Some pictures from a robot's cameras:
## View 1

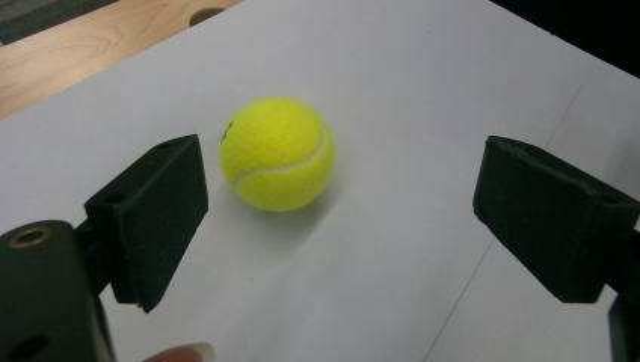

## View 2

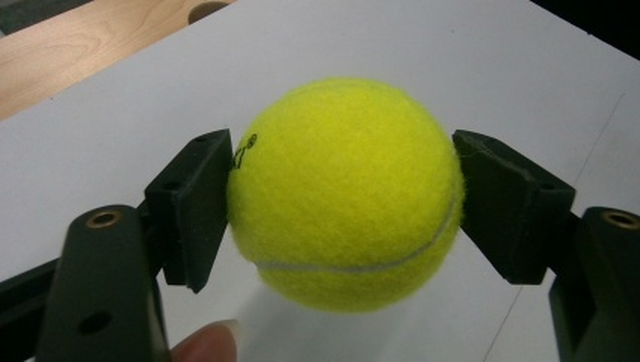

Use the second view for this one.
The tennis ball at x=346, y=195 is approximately 7 centimeters in width.
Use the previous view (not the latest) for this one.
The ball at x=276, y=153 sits 16 centimeters from the camera.
